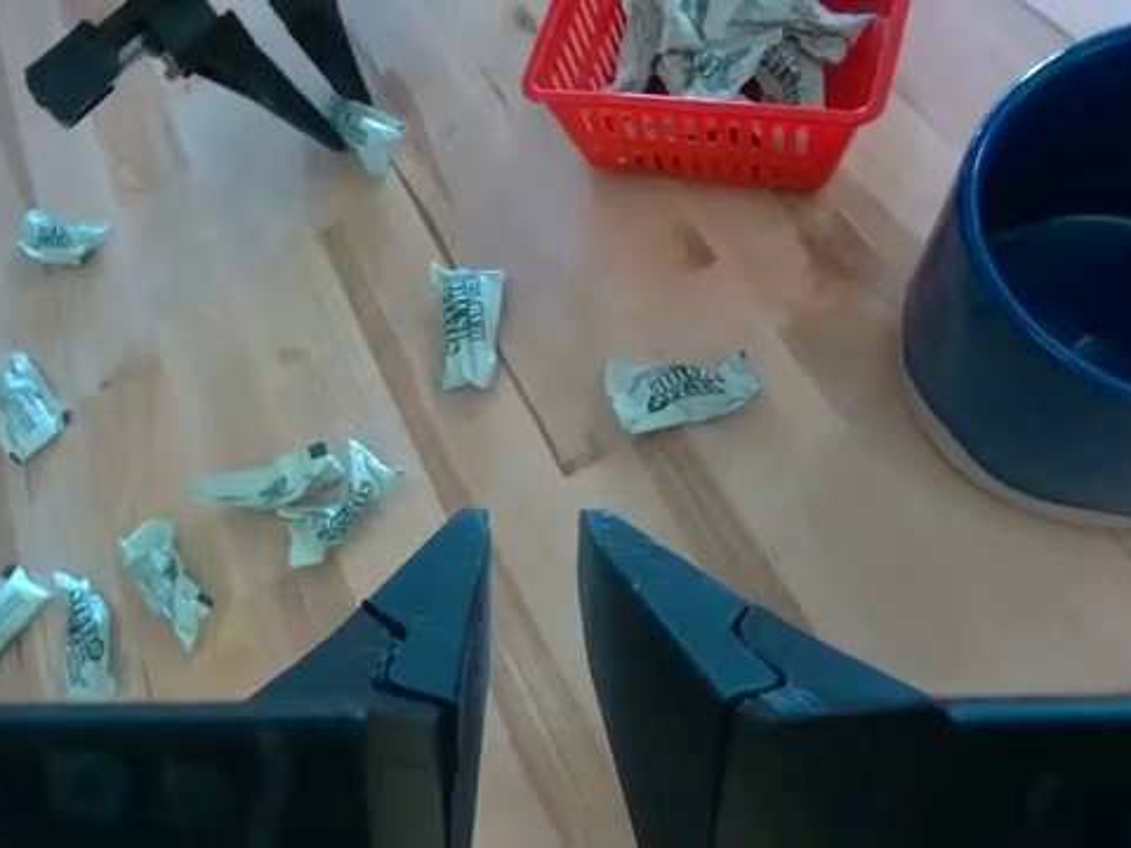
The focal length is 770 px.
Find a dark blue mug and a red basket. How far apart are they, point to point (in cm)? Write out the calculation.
Dark blue mug: pixel (1070, 302), depth: about 23.3 cm
Red basket: pixel (682, 137), depth: about 25.9 cm
Offset across the image: about 12.8 cm
Depth offset = 25.9 - 23.3 = 2.6 cm
Straight-line distance = sqrt(offset across the image^2 + depth offset^2) = sqrt(12.8^2 + 2.6^2) = 13.1 cm
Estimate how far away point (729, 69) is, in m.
0.273
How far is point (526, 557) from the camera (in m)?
0.262
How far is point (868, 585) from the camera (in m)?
0.228
